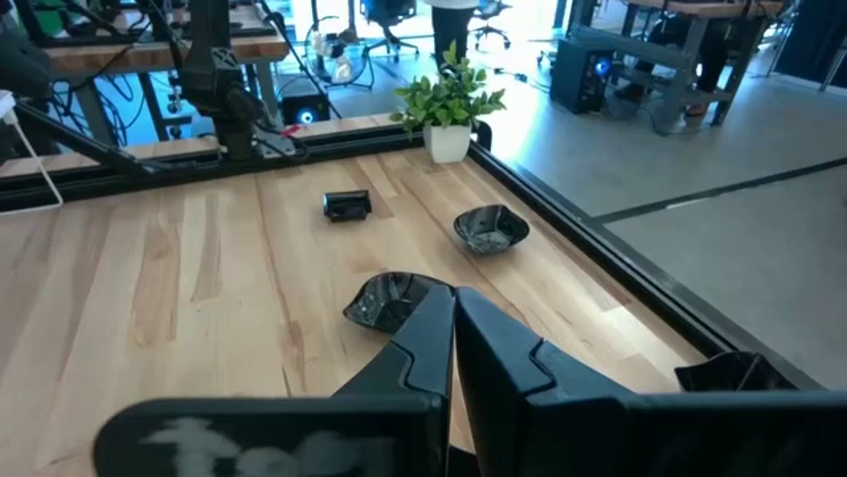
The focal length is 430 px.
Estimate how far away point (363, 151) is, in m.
0.739
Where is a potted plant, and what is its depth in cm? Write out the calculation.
Position in the image: (445, 105)
Endpoints: (423, 130), (482, 69)
Apparent span = √((482 − 423)² + (130 − 69)²) = 85 px
True span ≈ 13.1 cm
Distance = focal length × true span / apparent span = 430 × 13.1 / 85 = 66.3 cm
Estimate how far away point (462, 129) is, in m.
0.674
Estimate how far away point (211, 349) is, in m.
0.390
